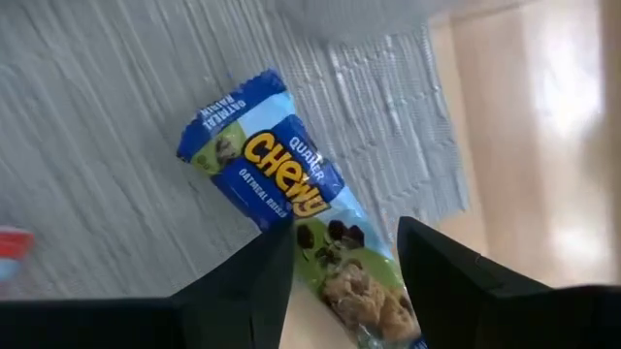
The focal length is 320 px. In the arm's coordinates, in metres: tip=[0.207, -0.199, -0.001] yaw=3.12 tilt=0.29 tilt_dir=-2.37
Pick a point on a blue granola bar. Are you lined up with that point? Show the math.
Blue granola bar: pixel (309, 215)
Spot straight below the gripper: (344, 229)
Gap right in the picture ≈ -0.013 m
Gap up in the picture ≈ 0.007 m
Picture right, in the arm's axes = (cos(yaw), sin(yaw)) = (cos(3.12), sin(3.12)) = (-1.000, 0.022)
Picture up, in the arm's axes = (-sin(yaw), cos(yaw)) = (-0.022, -1.000)
Move = gap right * picture right + gap up * picture up = -0.013 * (-1.000, 0.022) + 0.007 * (-0.022, -1.000) = (0.013, -0.007) m
Target = tip + move = (0.207, -0.199) + (0.013, -0.007) = (0.220, -0.206) m
Length of the move = sqrt(0.013^2 + (-0.007)^2) = 0.015 m
Lined up (within 0.02 m)? 0.015 < 0.02, so yes
